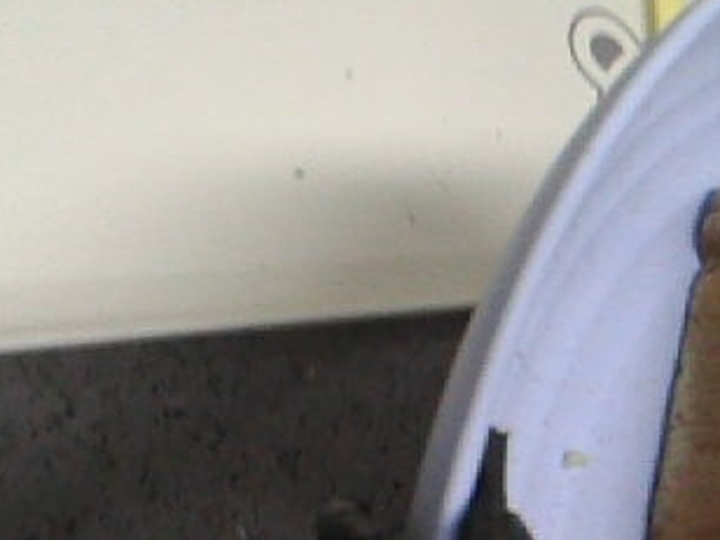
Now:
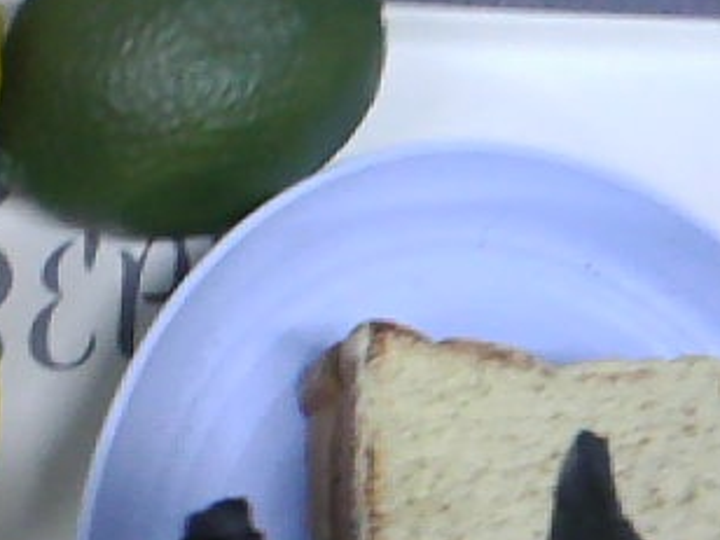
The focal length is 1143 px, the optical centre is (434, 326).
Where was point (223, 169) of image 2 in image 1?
out of view
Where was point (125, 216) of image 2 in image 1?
out of view
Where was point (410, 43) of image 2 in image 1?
out of view
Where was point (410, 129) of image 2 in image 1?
out of view
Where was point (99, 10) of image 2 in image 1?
out of view
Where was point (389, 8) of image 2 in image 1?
out of view
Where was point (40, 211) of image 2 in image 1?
out of view
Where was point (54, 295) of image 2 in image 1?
out of view
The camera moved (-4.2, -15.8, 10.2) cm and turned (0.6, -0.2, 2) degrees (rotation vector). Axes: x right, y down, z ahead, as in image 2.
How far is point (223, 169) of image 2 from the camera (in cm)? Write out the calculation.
In image 1: out of view, so can't triangulate
Depth ≈ 23.1 cm
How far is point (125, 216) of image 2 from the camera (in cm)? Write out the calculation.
In image 1: out of view, so can't triangulate
Depth ≈ 23.7 cm
